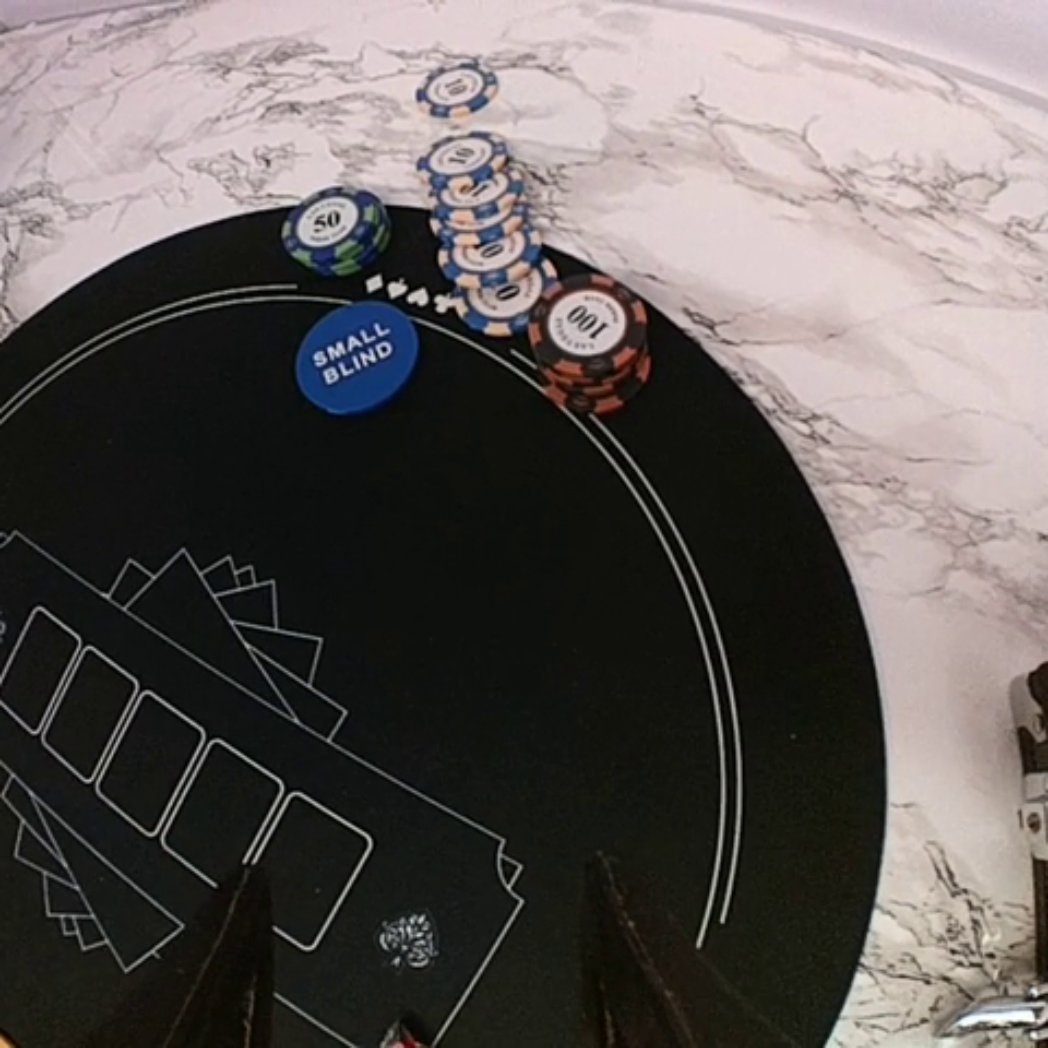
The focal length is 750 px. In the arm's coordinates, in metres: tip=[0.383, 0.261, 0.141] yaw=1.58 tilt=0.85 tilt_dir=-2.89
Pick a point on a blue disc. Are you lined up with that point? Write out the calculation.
Blue disc: at (356, 359)
Spot straight below the gripper: (540, 839)
Gap right in the image ≈ -0.057 m
Gap up in the image ≈ 0.171 m
Image right, in the arm's axes = (cos(yaw), sin(yaw)) = (cos(1.58), sin(1.58)) = (-0.009, 1.000)
Image up, in the arm's axes = (-sin(yaw), cos(yaw)) = (-1.000, -0.009)
Move = gap right × image right + gap up × image up = -0.057 × (-0.009, 1.000) + 0.171 × (-1.000, -0.009) = (-0.170, -0.059) m
Goal = tip + move = (0.383, 0.261) + (-0.170, -0.059) = (0.213, 0.202) m
Length of the move = √((-0.170)² + (-0.059)²) = 0.180 m
Lined up (within 0.02 m)? 0.180 ≥ 0.02, so no
